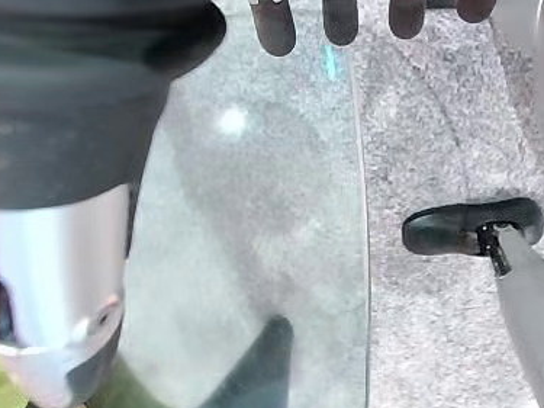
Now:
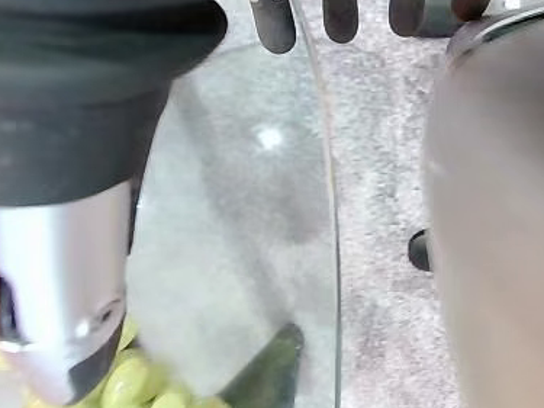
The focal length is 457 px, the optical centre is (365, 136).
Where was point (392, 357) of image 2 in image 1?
[386, 344]
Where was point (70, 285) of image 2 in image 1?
on the gripper
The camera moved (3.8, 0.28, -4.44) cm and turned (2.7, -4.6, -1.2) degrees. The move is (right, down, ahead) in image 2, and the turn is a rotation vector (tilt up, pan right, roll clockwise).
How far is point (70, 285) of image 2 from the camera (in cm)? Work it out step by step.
Match in image 1: it moves with the camera, so can't triangulate
Estimated depth ≈ 6.7 cm
